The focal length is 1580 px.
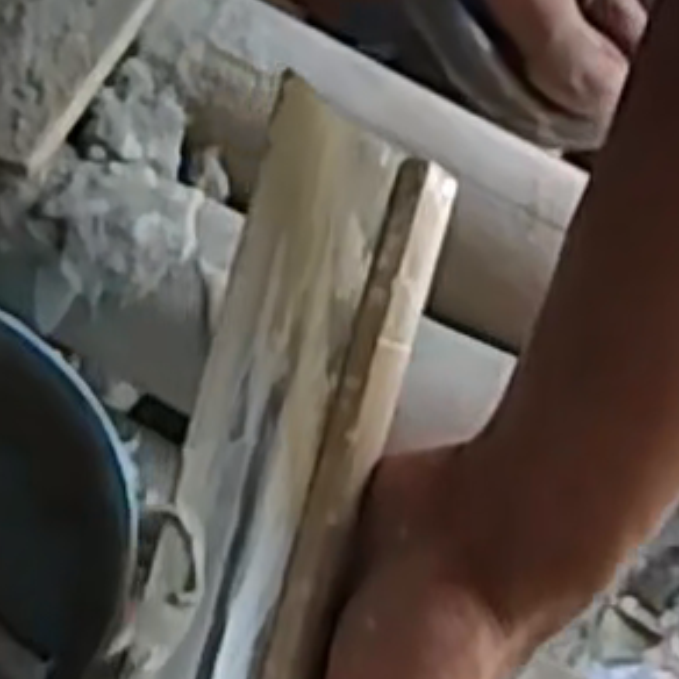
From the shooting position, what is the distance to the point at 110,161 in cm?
54.8

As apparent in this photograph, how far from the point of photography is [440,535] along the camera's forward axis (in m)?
0.411

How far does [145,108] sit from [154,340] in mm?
86

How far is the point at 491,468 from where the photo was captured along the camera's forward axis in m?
0.406

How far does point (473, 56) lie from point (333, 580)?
0.823 feet

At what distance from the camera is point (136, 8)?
0.558 meters

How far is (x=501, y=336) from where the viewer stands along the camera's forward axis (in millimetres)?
549

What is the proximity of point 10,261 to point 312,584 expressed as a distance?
0.185m

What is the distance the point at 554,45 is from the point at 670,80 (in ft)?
0.819

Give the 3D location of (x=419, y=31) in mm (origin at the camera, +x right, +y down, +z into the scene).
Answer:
(30, -117, 614)

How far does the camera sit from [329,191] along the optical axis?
375 millimetres

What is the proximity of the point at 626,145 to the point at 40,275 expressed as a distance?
0.792 ft

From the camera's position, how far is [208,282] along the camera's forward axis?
531 mm

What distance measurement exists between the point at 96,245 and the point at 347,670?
0.191m

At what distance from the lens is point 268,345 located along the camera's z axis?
1.204ft

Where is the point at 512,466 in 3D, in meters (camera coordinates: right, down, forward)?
(0.043, 0.032, 0.399)

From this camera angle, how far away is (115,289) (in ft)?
1.741

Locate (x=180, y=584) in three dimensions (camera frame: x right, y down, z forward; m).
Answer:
(-0.034, 0.053, 0.338)

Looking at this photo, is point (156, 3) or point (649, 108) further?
point (156, 3)
